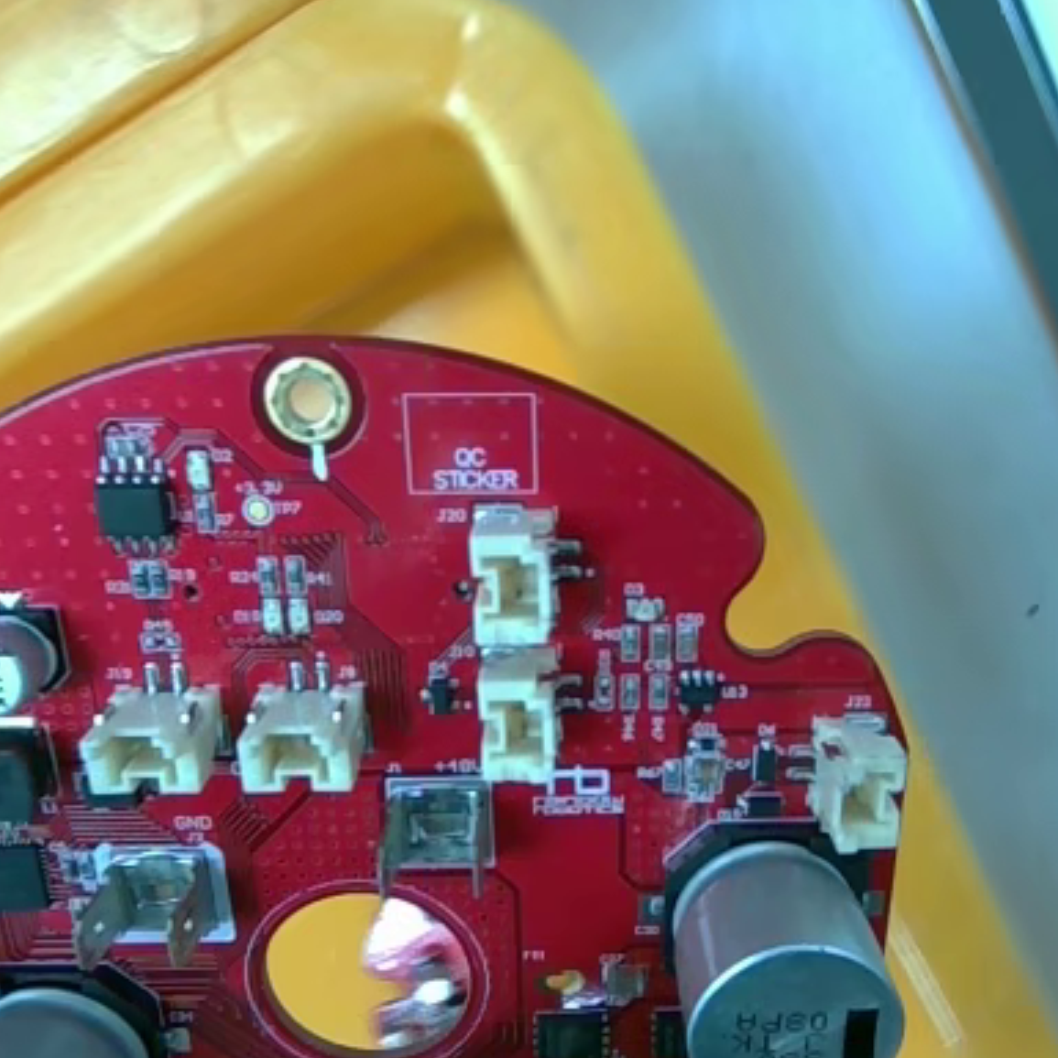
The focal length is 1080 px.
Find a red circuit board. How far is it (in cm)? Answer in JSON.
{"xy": [383, 578], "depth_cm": 8.8}
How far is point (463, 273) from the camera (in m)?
0.188
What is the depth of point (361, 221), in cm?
14.8
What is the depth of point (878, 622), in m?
0.210
